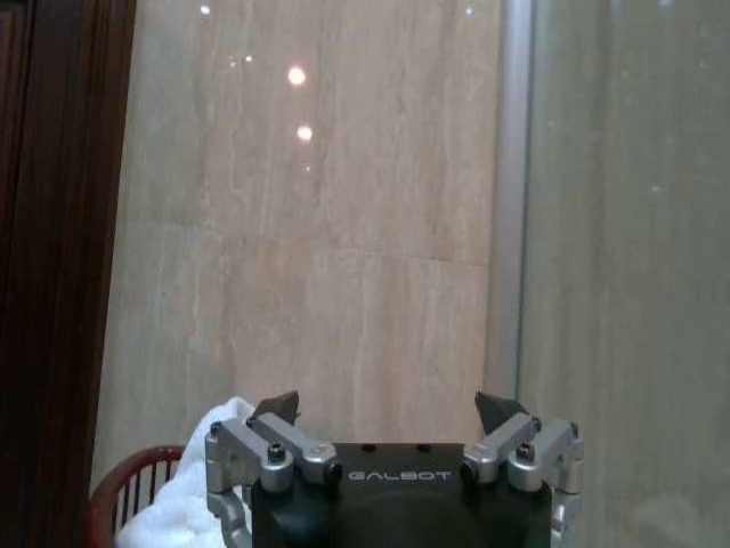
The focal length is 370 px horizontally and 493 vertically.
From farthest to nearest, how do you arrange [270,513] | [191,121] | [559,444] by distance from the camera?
[191,121]
[559,444]
[270,513]

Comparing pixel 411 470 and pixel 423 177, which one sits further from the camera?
pixel 423 177

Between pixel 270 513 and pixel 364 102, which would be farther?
pixel 364 102

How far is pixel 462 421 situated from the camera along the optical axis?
513mm

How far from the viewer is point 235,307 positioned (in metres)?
0.474

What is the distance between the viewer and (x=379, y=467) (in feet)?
0.416

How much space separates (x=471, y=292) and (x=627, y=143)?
0.318m

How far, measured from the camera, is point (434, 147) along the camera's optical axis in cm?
52.8

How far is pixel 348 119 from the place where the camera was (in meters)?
0.510

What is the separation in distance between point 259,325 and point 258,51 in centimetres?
27.7

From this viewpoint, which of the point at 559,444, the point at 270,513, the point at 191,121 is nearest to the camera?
the point at 270,513

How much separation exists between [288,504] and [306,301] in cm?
37.9

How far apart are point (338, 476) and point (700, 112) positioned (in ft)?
2.544

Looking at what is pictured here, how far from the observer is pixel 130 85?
1.541 feet

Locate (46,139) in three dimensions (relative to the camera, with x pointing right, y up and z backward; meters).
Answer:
(-0.482, 0.155, -0.543)

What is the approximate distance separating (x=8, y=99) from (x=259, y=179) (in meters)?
0.401

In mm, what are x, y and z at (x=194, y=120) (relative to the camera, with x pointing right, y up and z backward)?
(-229, 156, -479)

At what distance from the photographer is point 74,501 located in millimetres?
425

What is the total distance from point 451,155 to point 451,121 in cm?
3.8

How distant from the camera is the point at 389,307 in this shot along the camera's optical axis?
0.505 m

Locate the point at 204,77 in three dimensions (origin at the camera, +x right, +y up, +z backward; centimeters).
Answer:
(-21.8, 20.0, -48.4)

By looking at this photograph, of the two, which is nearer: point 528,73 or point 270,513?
point 270,513

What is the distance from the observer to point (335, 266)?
1.629 ft
